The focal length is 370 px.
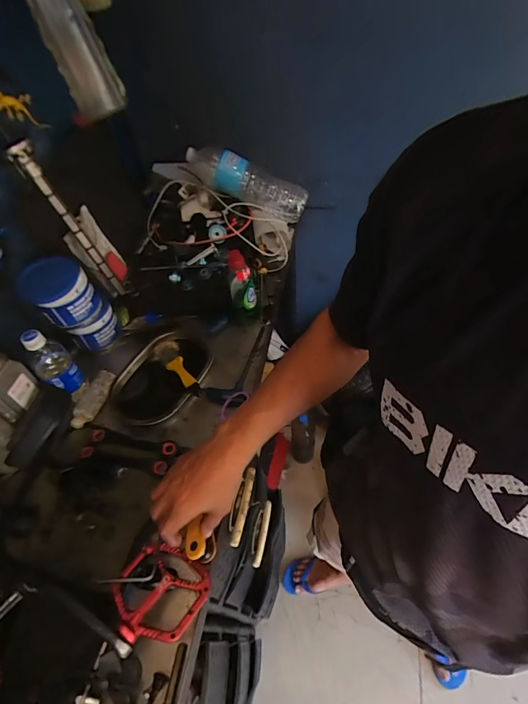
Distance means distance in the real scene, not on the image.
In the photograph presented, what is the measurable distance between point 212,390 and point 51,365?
0.282m

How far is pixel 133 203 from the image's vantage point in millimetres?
991

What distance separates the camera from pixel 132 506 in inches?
22.30

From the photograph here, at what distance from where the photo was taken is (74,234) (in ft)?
2.306

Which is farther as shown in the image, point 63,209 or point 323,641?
point 323,641

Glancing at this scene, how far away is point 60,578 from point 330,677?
3.364ft

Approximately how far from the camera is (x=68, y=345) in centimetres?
77.4

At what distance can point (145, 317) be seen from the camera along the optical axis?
2.739ft

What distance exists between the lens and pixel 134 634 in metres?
0.424

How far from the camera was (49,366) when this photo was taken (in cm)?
66.0

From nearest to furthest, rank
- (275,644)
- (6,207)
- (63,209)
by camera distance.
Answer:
1. (6,207)
2. (63,209)
3. (275,644)

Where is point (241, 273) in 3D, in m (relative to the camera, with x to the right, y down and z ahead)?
(-0.041, -0.149, 0.711)

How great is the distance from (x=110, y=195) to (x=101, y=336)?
1.245 ft

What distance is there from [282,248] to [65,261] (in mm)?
490

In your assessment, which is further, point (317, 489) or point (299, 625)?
point (317, 489)

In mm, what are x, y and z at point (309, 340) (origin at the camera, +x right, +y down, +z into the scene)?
(57, -14, 455)

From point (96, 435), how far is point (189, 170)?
0.712 m

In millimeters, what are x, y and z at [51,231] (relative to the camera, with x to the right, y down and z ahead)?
(-373, -210, 674)

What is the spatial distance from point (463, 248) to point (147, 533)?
1.826 feet

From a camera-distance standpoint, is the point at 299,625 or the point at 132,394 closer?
the point at 132,394

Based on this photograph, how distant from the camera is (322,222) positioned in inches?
40.55

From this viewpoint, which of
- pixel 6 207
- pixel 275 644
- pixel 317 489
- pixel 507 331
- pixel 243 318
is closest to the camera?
pixel 507 331

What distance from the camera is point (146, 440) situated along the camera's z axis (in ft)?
2.131
